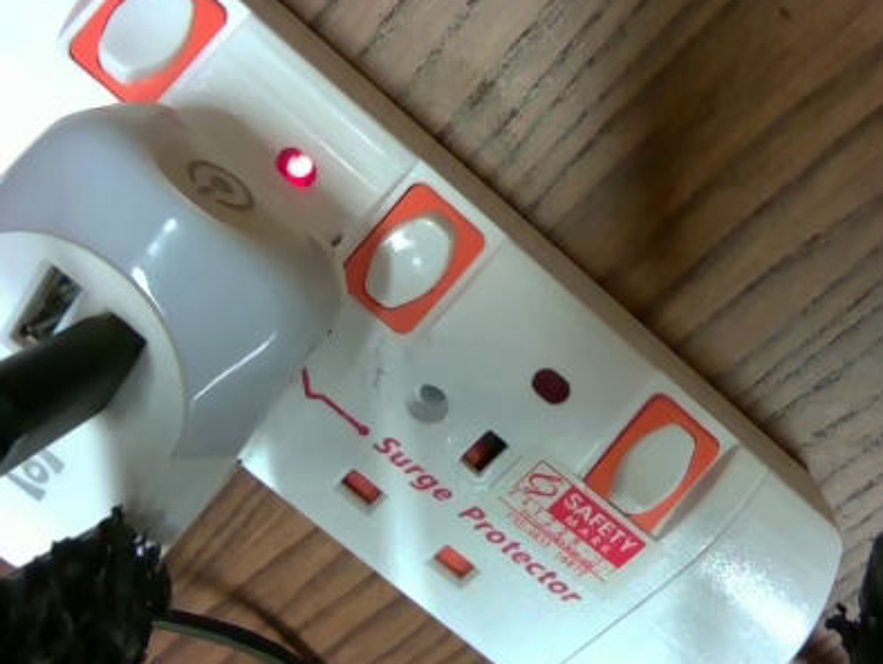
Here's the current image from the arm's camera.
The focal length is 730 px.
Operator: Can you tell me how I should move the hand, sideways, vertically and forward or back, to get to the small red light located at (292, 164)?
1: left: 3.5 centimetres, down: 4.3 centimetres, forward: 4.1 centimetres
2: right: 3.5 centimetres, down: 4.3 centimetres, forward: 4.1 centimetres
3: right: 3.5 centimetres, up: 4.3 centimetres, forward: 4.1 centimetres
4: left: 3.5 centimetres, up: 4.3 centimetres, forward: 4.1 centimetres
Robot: 4
